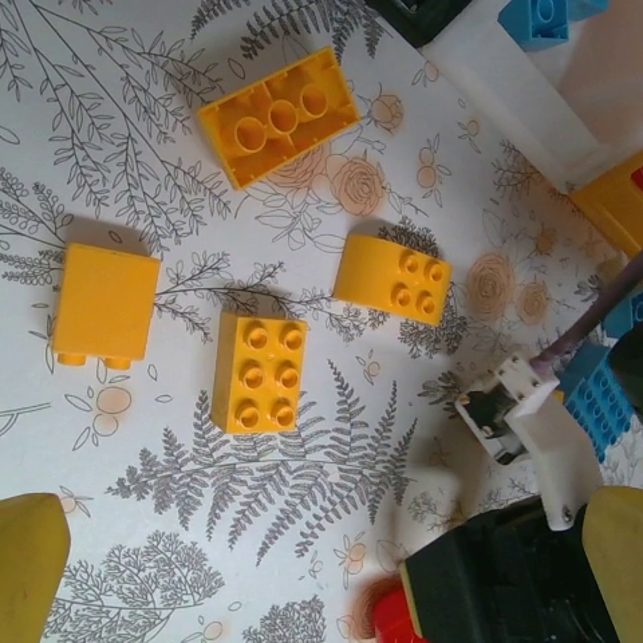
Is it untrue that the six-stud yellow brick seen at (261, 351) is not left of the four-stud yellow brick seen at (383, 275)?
yes
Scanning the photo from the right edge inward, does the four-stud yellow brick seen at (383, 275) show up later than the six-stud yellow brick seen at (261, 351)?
no
